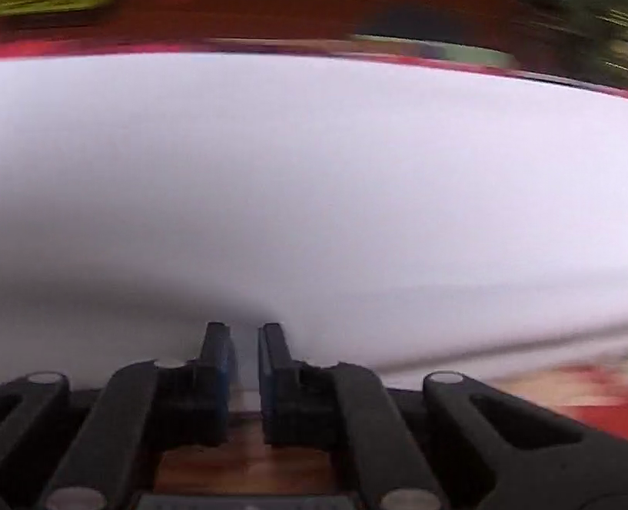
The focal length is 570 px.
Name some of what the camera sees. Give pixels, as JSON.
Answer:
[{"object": "cloth", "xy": [189, 170]}]

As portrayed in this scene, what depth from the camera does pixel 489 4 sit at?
4.129 feet

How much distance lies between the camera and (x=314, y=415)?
8.8 cm

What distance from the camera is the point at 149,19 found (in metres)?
1.148

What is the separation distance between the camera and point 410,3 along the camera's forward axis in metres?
1.232

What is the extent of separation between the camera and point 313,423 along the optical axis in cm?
8.8

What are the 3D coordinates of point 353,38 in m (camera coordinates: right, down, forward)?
(0.089, -0.449, 1.130)

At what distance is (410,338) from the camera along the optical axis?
0.526 ft

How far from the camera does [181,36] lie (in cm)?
111.1

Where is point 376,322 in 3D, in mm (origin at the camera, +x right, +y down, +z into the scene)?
(18, 19, 161)

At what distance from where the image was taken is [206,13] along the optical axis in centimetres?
116.5
